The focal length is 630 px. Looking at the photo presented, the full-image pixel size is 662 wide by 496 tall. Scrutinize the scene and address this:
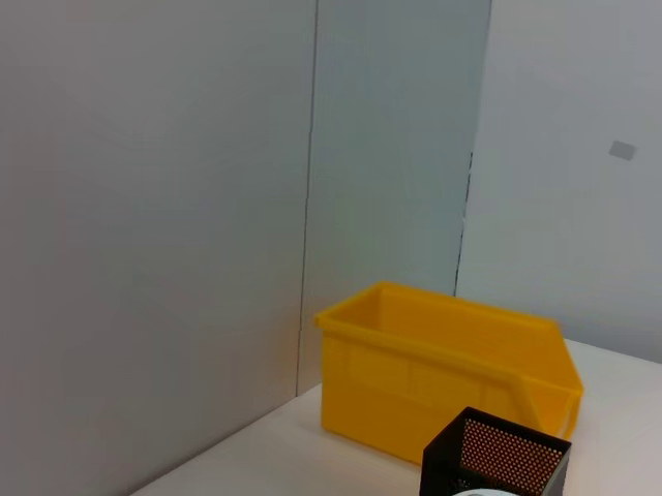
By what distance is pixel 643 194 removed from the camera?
86.5cm

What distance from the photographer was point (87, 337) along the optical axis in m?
0.45

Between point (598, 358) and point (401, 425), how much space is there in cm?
40.3

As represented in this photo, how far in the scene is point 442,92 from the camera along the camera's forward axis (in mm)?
821

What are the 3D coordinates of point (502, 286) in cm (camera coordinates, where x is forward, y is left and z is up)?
(97.3, -27.4, -5.5)

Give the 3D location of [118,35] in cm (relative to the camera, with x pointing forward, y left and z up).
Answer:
(41.8, 13.5, 14.2)

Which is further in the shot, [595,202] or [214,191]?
[595,202]

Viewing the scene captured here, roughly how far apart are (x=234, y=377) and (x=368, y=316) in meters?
0.16

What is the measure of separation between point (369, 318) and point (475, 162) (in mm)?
394

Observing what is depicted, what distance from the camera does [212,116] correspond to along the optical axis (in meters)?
0.50

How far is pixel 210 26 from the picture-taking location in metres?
0.48

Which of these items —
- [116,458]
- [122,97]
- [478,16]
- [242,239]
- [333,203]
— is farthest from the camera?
[478,16]

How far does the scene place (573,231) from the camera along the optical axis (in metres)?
0.91

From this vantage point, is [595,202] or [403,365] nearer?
[403,365]

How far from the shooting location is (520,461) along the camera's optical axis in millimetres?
429

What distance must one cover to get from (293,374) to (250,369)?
0.07 m

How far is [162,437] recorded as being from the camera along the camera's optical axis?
20.75 inches

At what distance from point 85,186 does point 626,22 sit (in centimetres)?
73.3

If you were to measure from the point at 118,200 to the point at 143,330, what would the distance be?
10.5 centimetres

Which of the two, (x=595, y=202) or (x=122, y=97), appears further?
(x=595, y=202)

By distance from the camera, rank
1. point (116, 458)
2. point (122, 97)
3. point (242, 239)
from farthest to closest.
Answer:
point (242, 239)
point (116, 458)
point (122, 97)

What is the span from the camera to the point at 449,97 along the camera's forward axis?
842mm

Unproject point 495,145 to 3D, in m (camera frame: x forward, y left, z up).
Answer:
(0.931, -0.252, 0.157)
